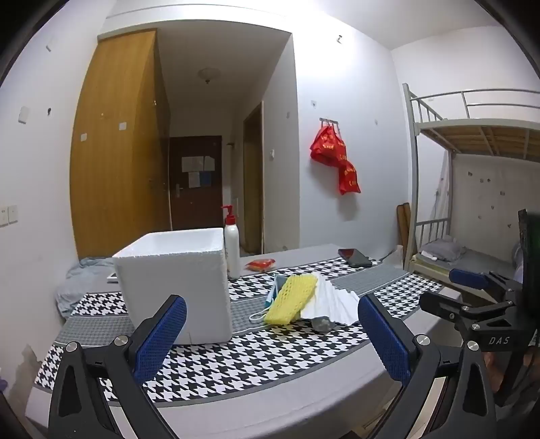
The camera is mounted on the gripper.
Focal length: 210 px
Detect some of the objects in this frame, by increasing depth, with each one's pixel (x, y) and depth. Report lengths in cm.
1. white foam box: [191, 265]; 26.6 cm
2. yellow mesh sponge: [297, 290]; 37.2 cm
3. white cloth: [340, 306]; 38.0 cm
4. blue face mask: [279, 280]; 46.9 cm
5. white pump bottle: [231, 231]; 53.5 cm
6. red snack packet: [261, 265]; 60.1 cm
7. black smartphone: [355, 259]; 65.4 cm
8. gray pillow: [444, 249]; 126.5 cm
9. red plastic bag: [327, 148]; 146.8 cm
10. brown door: [252, 146]; 283.6 cm
11. brown door: [195, 196]; 375.5 cm

